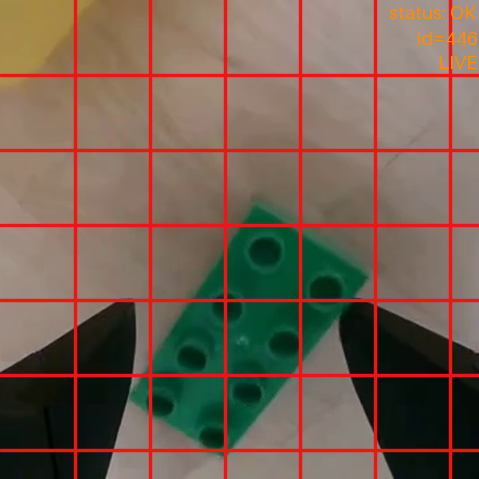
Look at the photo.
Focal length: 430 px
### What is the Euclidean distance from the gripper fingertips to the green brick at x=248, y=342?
Approx. 0.8 cm

